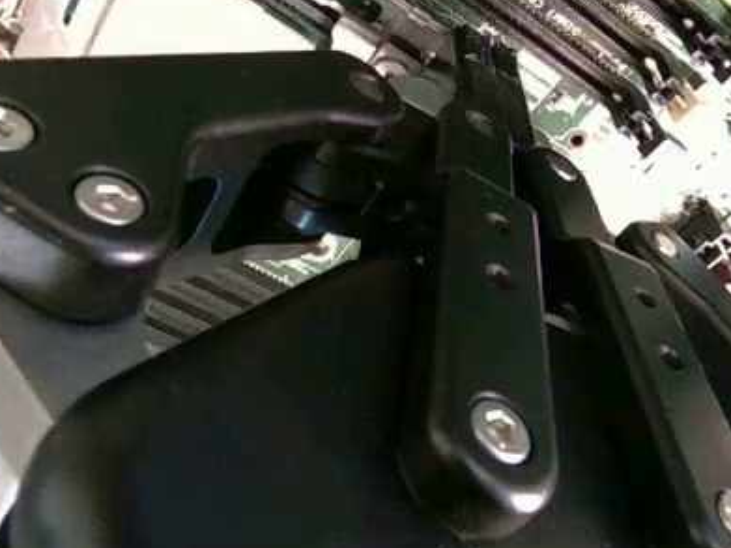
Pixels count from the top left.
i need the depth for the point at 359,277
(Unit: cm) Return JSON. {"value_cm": 9.0}
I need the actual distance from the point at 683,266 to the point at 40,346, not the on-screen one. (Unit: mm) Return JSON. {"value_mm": 97}
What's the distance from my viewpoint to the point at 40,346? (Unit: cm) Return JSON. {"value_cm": 7.3}
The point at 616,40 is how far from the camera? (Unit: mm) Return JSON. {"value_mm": 146}
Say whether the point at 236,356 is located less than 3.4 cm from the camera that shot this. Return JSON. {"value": false}
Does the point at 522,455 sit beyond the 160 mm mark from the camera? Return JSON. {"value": false}
